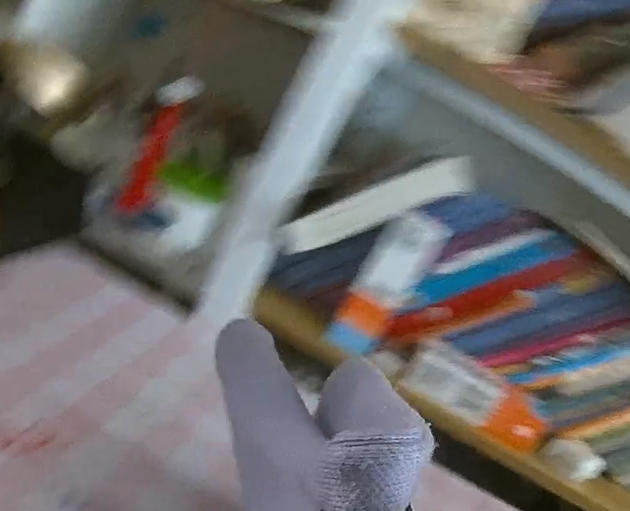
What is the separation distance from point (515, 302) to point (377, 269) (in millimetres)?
146

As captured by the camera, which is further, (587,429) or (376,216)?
(587,429)

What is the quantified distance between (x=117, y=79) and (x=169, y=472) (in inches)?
22.48

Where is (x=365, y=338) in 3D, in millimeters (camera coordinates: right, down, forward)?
(47, 77, 544)

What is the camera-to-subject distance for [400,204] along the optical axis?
1.627 feet

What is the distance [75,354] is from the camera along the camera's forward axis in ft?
1.36

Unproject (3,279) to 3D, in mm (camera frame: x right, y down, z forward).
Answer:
(-266, 10, 455)

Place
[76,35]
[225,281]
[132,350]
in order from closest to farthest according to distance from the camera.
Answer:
[132,350], [225,281], [76,35]

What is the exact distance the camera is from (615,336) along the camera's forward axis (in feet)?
1.74

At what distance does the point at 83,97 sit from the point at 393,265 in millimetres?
398

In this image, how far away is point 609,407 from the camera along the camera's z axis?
55.1 centimetres

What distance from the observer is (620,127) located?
439 millimetres

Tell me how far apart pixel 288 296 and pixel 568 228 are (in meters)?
0.28

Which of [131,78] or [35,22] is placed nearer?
[35,22]

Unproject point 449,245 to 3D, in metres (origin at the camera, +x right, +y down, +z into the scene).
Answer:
(0.130, -0.012, 0.565)

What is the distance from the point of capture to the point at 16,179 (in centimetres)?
50.5

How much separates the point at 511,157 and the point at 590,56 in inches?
9.08

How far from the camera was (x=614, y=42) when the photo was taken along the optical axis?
0.49 m

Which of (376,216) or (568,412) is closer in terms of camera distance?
(376,216)

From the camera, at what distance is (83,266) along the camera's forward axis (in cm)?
54.4

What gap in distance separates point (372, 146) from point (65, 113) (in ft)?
1.25

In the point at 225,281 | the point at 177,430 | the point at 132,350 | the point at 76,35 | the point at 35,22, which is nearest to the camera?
the point at 177,430

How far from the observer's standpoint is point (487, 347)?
56.9cm
